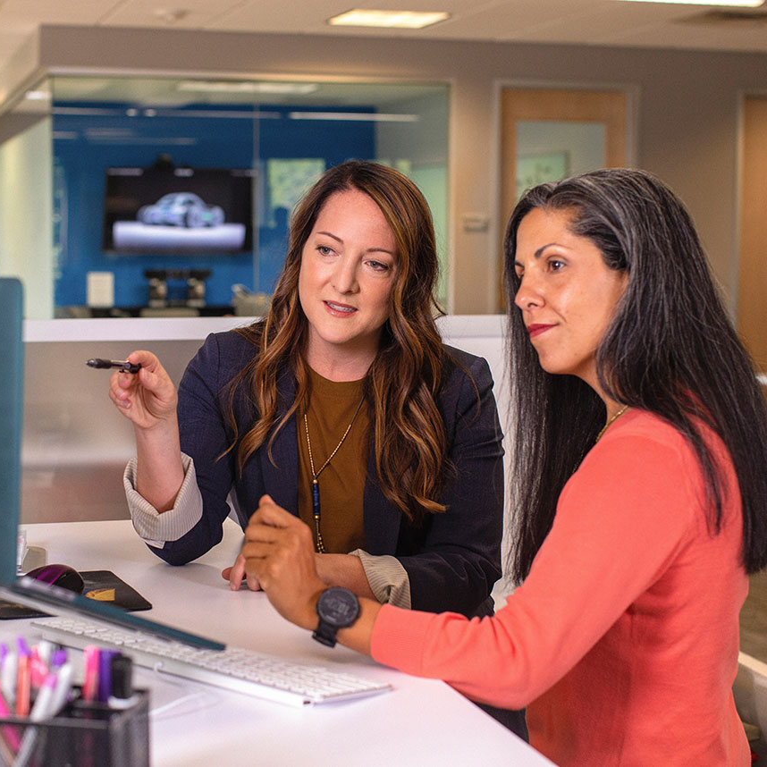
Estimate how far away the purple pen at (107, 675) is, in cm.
86.8
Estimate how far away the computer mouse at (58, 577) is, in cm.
153.6
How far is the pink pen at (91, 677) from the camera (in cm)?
86.5
